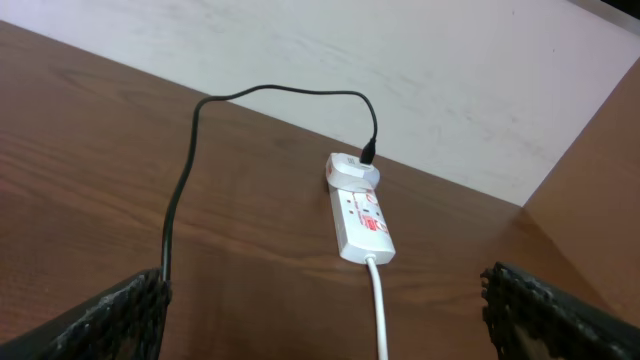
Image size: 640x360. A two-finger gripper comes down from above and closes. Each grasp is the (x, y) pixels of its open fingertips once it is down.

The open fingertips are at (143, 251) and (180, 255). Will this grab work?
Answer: No

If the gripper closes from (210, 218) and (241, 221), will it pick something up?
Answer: No

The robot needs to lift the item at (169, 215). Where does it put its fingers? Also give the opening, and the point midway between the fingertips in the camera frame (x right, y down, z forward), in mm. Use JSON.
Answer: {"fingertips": [[153, 214], [186, 218]], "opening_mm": 30, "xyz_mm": [-144, 38, 318]}

